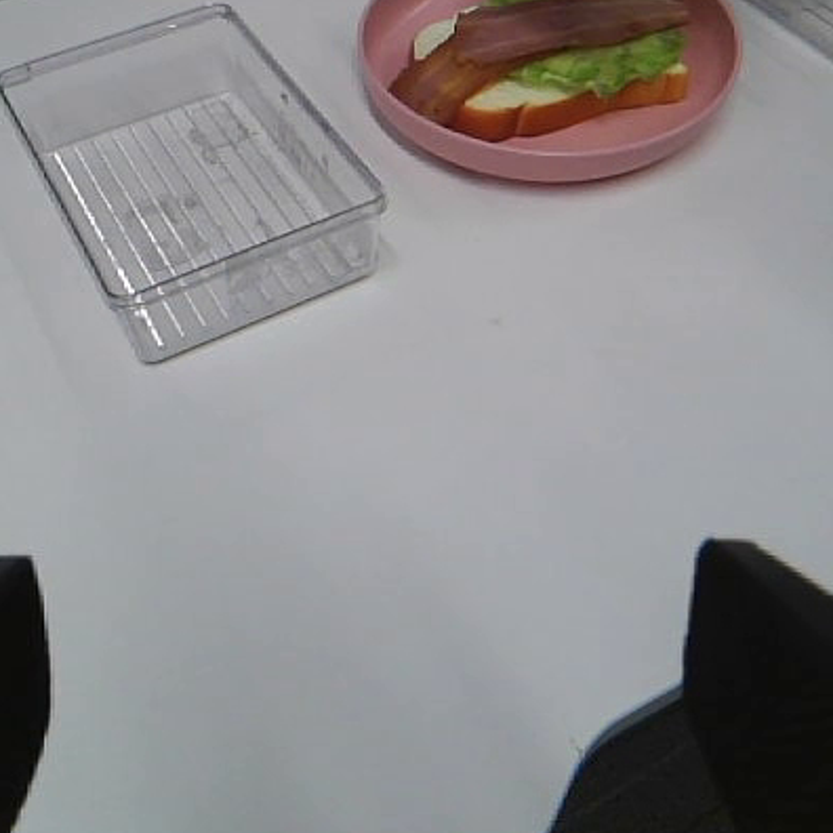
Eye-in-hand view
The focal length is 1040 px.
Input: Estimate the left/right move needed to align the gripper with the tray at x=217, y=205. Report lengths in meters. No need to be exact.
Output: Left by 0.07m
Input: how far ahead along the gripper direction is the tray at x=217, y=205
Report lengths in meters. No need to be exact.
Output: 0.43m
